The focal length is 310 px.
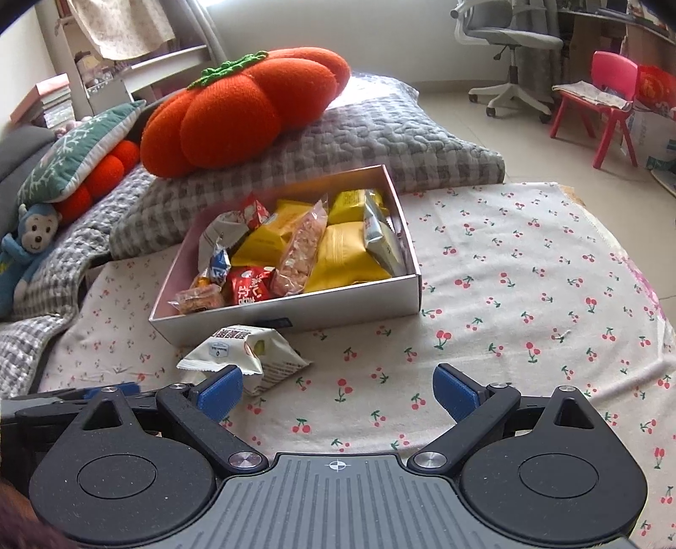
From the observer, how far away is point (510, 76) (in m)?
1.272

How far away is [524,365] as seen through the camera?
0.679ft

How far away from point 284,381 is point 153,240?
0.343 meters

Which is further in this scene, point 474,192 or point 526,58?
point 526,58

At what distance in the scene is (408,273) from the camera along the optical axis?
0.257 m

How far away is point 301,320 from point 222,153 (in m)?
0.257

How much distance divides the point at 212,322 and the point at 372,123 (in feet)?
1.127

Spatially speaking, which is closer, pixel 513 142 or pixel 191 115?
pixel 191 115

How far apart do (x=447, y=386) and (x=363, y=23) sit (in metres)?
2.206

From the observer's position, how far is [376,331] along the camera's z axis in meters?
0.260

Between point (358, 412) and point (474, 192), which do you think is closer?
point (358, 412)

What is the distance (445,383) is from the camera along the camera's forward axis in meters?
0.112

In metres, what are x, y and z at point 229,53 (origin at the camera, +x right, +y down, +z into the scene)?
(-0.724, -1.576, 1.556)

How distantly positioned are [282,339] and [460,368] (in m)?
0.139

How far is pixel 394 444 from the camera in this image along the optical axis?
19.4 cm

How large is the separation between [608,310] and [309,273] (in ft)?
0.925

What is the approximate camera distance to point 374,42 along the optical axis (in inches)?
61.32

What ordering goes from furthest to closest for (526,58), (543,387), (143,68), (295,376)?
(526,58) > (143,68) > (295,376) > (543,387)

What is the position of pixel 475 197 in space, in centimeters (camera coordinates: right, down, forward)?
(17.0, -11.7, 35.4)

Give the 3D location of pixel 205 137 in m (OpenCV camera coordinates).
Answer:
(-0.171, -0.199, 0.345)

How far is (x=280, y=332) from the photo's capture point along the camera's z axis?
0.274 m

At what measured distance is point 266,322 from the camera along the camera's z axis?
263 mm

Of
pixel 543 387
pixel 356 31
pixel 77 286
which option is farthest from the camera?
pixel 356 31
